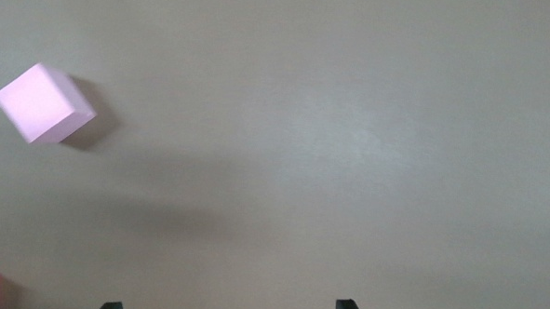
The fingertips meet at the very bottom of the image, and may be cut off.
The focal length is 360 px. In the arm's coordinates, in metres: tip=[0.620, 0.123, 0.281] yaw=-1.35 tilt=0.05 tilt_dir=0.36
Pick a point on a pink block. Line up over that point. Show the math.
Pink block: at (46, 107)
Spot straight below the gripper: (245, 206)
Offset right in the picture ~ -0.208 m
Offset up in the picture ~ 0.116 m
Picture right, in the arm's axes = (cos(yaw), sin(yaw)) = (cos(-1.35), sin(-1.35)) = (0.219, -0.976)
Picture up, in the arm's axes = (-sin(yaw), cos(yaw)) = (0.976, 0.219)
Move = offset right * picture right + offset up * picture up = -0.208 * (0.219, -0.976) + 0.116 * (0.976, 0.219) = (0.068, 0.228) m
Target = tip + move = (0.620, 0.123) + (0.068, 0.228) = (0.688, 0.351) m
Length of the move = sqrt(0.068**2 + 0.228**2) = 0.238 m
Lined up before the move (within 0.02 m)? 0.238 >= 0.02, so no
